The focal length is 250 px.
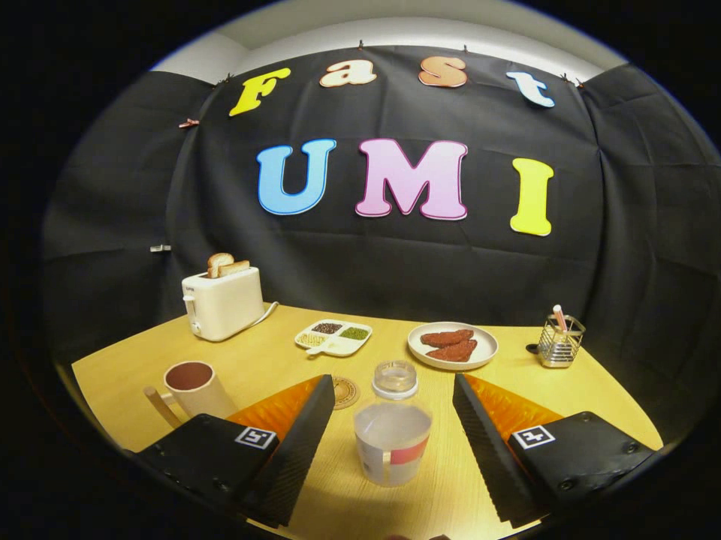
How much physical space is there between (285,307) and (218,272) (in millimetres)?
295

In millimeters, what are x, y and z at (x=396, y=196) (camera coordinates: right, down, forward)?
(106, -261, 726)

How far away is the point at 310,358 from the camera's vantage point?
45.6 cm

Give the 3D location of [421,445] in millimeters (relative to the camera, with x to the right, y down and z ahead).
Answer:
(42, 162, 145)

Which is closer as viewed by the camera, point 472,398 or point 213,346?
point 472,398

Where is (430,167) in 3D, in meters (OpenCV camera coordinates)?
(0.207, -0.372, 0.687)

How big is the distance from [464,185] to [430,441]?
2.456 feet

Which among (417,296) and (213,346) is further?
(417,296)

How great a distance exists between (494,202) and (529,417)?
29.63 inches

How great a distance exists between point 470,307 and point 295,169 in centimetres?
81.2

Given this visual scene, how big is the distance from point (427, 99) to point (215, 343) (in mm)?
1077

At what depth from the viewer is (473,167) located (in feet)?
2.15

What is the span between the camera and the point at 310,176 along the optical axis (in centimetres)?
78.1

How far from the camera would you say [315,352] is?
46.2 centimetres

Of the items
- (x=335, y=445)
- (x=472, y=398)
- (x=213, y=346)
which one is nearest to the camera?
(x=472, y=398)

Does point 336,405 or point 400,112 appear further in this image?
point 400,112

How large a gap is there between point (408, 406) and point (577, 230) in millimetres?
880

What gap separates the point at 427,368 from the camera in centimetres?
40.5

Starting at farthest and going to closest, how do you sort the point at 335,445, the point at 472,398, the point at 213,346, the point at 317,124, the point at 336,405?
the point at 317,124, the point at 213,346, the point at 336,405, the point at 335,445, the point at 472,398

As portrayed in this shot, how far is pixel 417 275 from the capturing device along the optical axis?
0.75 metres

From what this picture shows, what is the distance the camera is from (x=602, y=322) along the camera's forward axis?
53.9 centimetres

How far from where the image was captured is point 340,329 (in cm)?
55.5

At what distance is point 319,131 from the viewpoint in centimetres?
75.0
